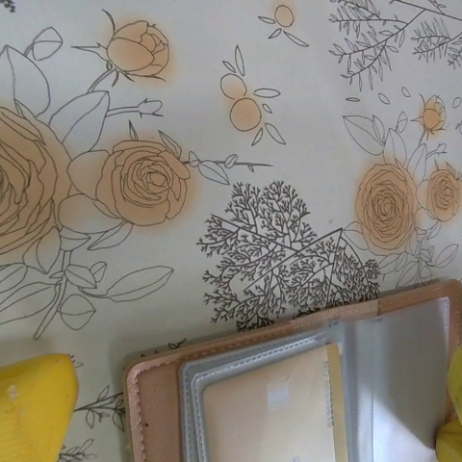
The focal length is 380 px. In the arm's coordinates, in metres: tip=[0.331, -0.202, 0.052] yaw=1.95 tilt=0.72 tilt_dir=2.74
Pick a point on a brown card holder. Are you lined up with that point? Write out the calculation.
Brown card holder: pixel (151, 390)
Going straight down, the gripper lands at: (208, 341)
Gap right in the image ≈ -0.018 m
Gap up in the image ≈ -0.013 m
Image right, in the arm's axes = (cos(yaw), sin(yaw)) = (cos(1.95), sin(1.95)) = (-0.370, 0.929)
Image up, in the arm's axes = (-sin(yaw), cos(yaw)) = (-0.929, -0.370)
Move = gap right × image right + gap up × image up = -0.018 × (-0.370, 0.929) + (-0.013) × (-0.929, -0.370) = (0.019, -0.012) m
New position = tip + move = (0.331, -0.202) + (0.019, -0.012) = (0.350, -0.214) m
Length of the move = √(0.019² + (-0.012)²) = 0.022 m
Lined up (within 0.02 m)? 0.022 ≥ 0.02, so no
